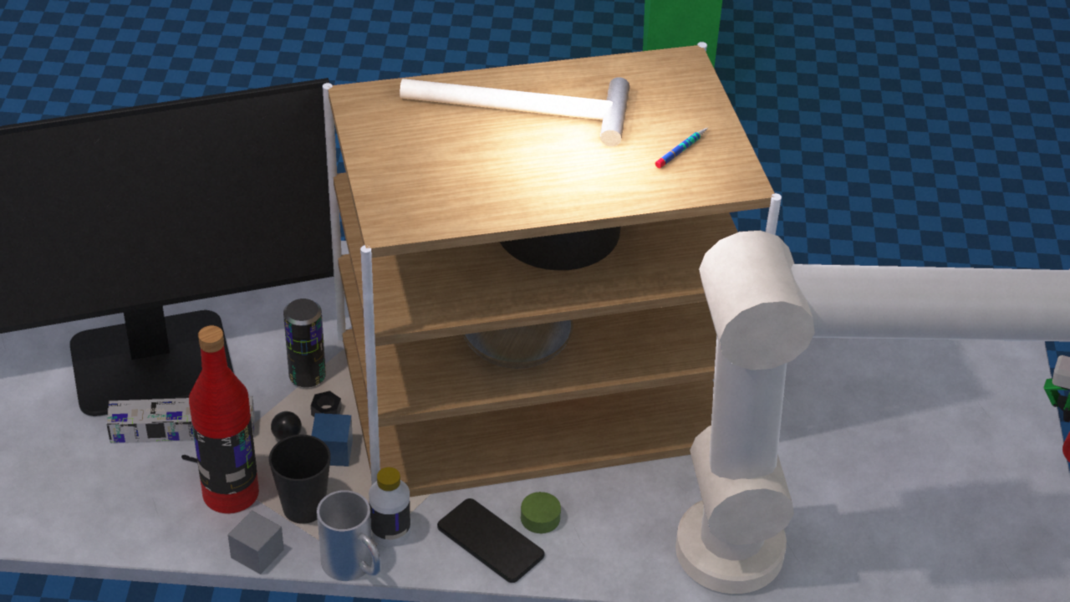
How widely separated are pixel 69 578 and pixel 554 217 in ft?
5.539

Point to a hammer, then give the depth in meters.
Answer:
[532,102], 2.343 meters

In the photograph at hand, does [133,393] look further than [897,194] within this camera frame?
No

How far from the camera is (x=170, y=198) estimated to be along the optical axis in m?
2.456

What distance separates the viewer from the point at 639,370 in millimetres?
2449

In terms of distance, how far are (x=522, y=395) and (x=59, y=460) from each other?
25.65 inches

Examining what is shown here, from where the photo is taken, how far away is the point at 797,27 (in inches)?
191.68

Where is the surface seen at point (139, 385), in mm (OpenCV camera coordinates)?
(-562, 120, 2612)

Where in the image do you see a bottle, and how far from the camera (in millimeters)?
(222, 431), 2349 millimeters

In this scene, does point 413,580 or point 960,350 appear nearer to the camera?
point 413,580

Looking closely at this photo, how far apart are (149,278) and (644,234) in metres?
0.689

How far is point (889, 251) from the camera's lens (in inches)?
166.90

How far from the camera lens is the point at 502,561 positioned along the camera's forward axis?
2409 mm

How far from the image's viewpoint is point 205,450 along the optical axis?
7.811 ft

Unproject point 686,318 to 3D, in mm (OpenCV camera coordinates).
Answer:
(208, 23, 2524)

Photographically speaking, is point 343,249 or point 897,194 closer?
point 343,249

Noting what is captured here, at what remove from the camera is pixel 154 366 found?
2.640 m

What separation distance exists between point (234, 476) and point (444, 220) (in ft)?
1.577

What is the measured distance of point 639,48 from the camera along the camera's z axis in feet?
15.679
